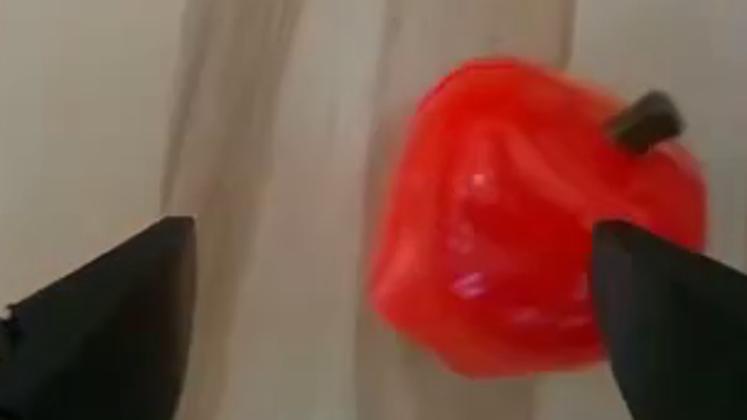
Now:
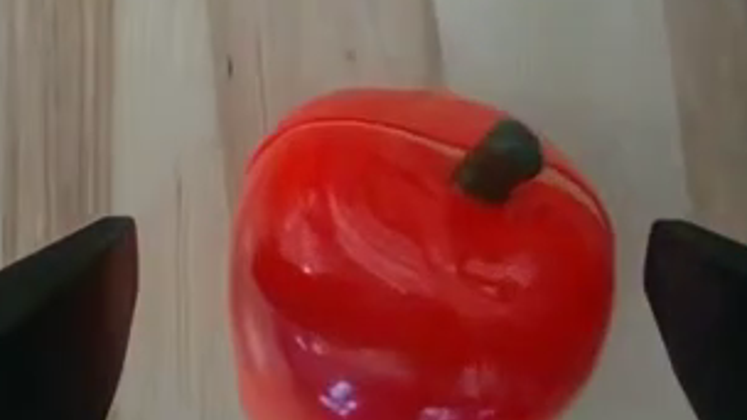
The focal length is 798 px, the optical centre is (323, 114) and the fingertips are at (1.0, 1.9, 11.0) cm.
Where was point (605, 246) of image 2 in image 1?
[705, 212]
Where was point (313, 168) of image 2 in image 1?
[487, 107]
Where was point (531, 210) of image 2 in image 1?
[659, 165]
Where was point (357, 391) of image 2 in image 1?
[484, 285]
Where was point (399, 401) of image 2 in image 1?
[516, 297]
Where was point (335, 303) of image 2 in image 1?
[485, 212]
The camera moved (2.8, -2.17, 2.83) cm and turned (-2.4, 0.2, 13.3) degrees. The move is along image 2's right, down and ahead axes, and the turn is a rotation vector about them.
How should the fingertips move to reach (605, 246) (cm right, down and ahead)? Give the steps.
Match in image 1: (705, 212)
Lens distortion: small
Without the rotation = (705, 212) rotated by (2.4, -0.2, -13.3) degrees = (709, 89)
Disparity in y = 89 - 246 = -157 px
Pixels from centre = 89 - 114 = -25 px
Depth = (focal length * move down - pixels from centre * move ahead) / disparity = (798 * (-2.17) - (-25) * 2.83) / (-157) = (-1731.66 - (-70.75)) / (-157) = -1660.91 / (-157) = 10.6 cm
Right of the camera = (x - centre x) * depth / focal length = (605 - 323) * 10.6 / 798 = 3.7 cm
Down from the camera = (y - centre y) * depth / focal length = (246 - 114) * 10.6 / 798 = 1.8 cm
Offset = (right, down, depth) - fingertips = (3.7, 1.8, 10.6) - (1.0, 1.9, 11.0) = (2.7, -0.1, -0.4) cm
Between the fingers? maybe
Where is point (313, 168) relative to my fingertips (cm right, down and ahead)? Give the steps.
Match in image 1: (487, 107)
Lens distortion: small
Without the rotation = (487, 107) rotated by (2.4, -0.2, -13.3) degrees = (475, 37)
Disparity in x = 475 - 313 = 162 px
Pixels from centre = 475 - 323 = 152 px
Depth = (focal length * move right - pixels from centre * move ahead) / disparity = (798 * 2.8 - 152 * 2.83) / 162 = (2234.4 - 430.16) / 162 = 1804.24 / 162 = 11.1 cm
Right of the camera = (x - centre x) * depth / focal length = (313 - 323) * 11.1 / 798 = -0.1 cm
Down from the camera = (y - centre y) * depth / focal length = (168 - 114) * 11.1 / 798 = 0.8 cm
Offset = (right, down, depth) - fingertips = (-0.1, 0.8, 11.1) - (1.0, 1.9, 11.0) = (-1.1, -1.1, 0.1) cm
Between the fingers? maybe
